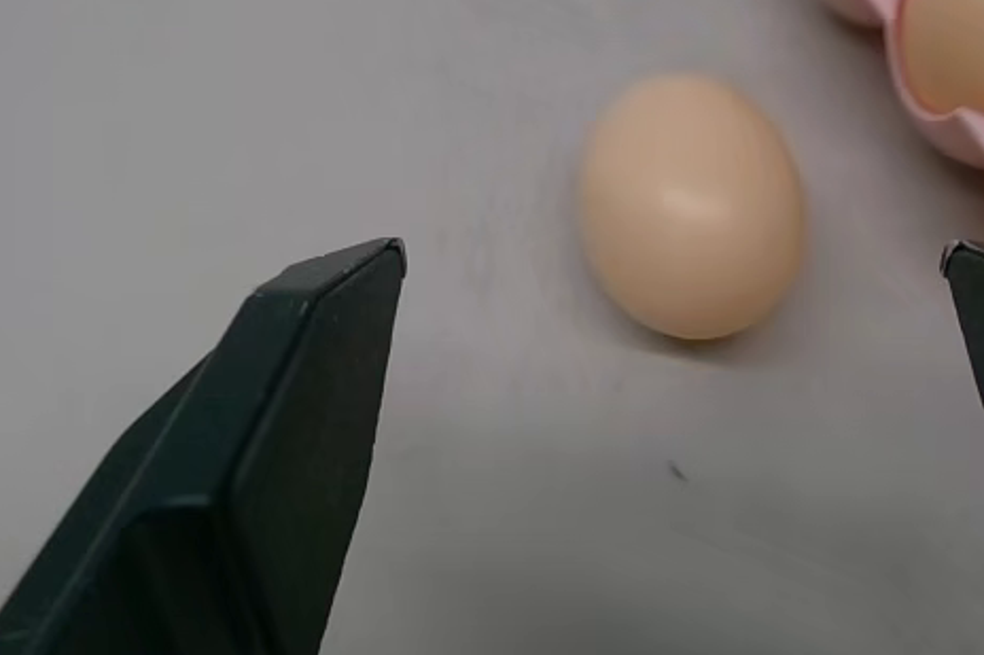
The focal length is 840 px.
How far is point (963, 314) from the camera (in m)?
0.099
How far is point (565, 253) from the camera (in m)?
0.166
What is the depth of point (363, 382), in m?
0.085
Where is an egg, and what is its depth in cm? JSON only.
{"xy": [692, 191], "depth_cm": 13.3}
